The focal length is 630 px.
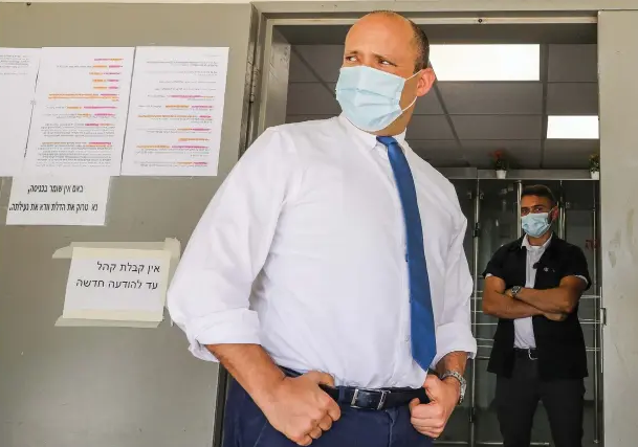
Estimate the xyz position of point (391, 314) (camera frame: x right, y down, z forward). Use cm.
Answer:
(15, 18, 127)

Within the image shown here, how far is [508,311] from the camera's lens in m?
3.11

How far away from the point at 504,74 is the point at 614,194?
2619 millimetres

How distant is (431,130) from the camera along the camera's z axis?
536 centimetres

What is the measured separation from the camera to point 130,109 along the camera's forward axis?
1989mm

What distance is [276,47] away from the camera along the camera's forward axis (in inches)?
85.5

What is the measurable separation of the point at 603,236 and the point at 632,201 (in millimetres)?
126

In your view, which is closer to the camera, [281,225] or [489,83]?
[281,225]

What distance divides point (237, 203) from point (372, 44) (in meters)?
0.49

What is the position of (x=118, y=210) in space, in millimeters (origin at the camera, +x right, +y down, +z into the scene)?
(-608, -38, 1923)

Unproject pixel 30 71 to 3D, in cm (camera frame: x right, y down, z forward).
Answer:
(-94, -50, 207)

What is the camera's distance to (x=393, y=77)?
142cm

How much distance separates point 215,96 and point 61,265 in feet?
2.27

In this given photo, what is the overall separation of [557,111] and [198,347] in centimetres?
434

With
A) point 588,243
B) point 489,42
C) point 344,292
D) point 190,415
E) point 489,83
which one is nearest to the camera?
point 344,292

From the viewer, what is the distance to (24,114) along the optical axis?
203 cm

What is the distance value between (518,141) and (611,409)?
4.16 m

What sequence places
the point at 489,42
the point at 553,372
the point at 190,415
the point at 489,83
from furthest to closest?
the point at 489,83 → the point at 553,372 → the point at 489,42 → the point at 190,415

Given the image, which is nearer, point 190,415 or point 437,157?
point 190,415

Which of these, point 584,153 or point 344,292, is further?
point 584,153

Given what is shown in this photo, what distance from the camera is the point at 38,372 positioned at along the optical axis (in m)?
1.86

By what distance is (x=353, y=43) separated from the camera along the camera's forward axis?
4.64 ft

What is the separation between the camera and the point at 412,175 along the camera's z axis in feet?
4.77
